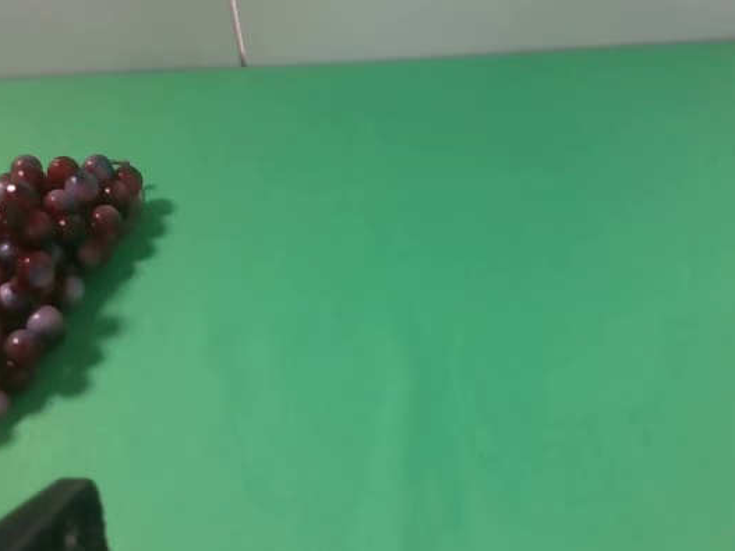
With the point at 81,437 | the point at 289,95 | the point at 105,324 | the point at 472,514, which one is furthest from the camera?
the point at 289,95

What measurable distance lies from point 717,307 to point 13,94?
52.6 cm

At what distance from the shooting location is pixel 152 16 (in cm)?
63.9

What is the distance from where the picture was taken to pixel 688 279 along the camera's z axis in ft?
1.616

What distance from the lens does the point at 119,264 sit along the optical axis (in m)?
0.518

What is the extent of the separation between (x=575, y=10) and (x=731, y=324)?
11.88 inches

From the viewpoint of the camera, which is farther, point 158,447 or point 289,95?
point 289,95

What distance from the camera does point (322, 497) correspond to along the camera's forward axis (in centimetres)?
40.0

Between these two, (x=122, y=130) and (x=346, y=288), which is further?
(x=122, y=130)

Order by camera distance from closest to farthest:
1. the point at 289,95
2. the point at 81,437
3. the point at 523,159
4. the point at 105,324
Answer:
the point at 81,437 → the point at 105,324 → the point at 523,159 → the point at 289,95

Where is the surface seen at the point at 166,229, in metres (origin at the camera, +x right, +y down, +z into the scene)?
(-0.127, -0.029, 0.540)

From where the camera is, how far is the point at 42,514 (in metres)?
0.103

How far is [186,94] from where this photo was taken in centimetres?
65.1

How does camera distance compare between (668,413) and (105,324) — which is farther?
(105,324)

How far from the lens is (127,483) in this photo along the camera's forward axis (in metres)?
0.410

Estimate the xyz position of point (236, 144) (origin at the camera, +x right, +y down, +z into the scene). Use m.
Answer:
(-0.093, -0.093, 0.604)

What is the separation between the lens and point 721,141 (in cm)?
58.6

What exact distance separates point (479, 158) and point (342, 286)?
15.2cm

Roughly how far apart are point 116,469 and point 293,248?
173 mm

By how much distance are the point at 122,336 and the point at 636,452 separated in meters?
0.283

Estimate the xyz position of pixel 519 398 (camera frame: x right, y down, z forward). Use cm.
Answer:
(8.0, 6.4, 43.6)

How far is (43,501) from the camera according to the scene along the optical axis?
107mm

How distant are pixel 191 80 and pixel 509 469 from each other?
0.412 m
